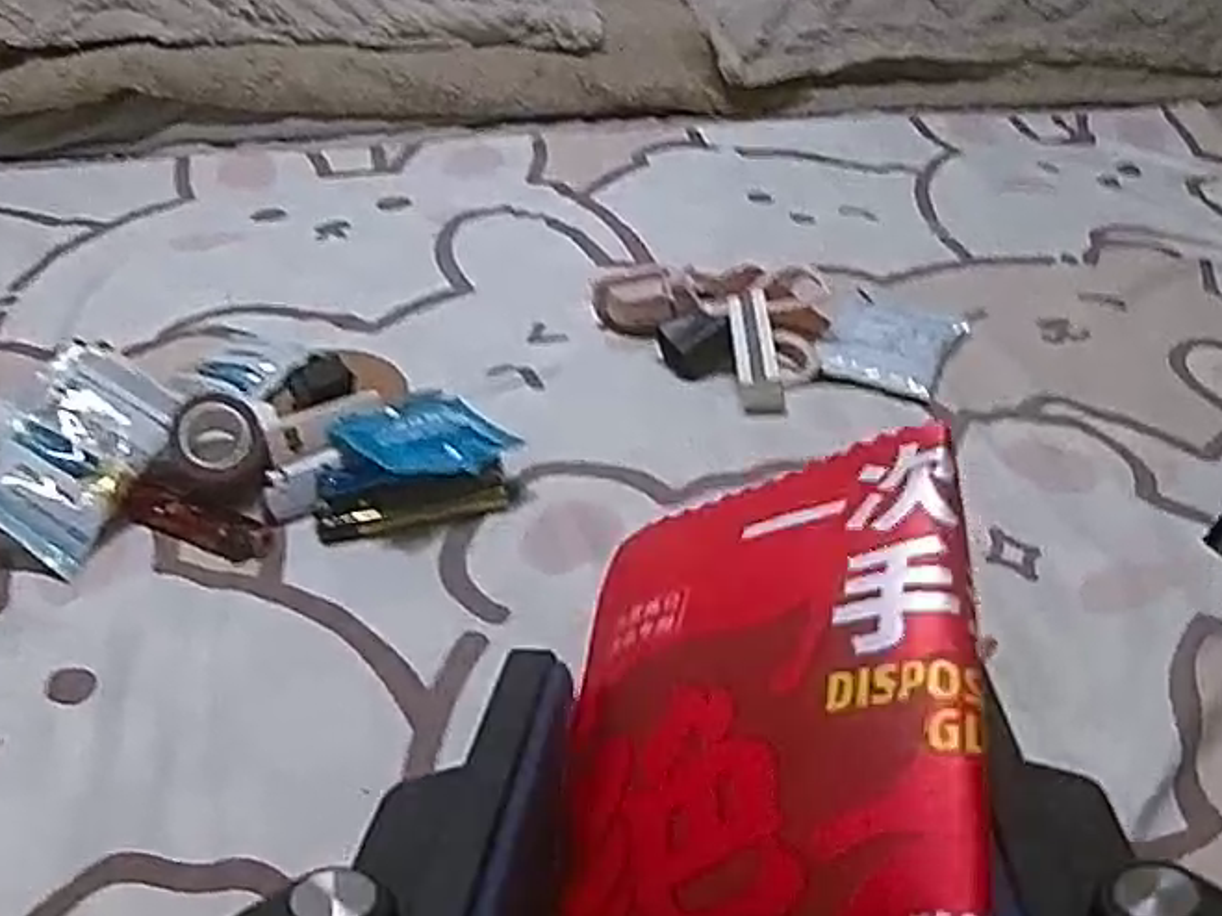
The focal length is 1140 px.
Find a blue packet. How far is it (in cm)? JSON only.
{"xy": [429, 431], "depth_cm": 45.6}
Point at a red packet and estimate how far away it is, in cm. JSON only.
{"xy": [779, 807], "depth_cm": 9.2}
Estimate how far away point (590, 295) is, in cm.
63.9
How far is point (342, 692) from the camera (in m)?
0.356
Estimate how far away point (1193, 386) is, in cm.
59.8
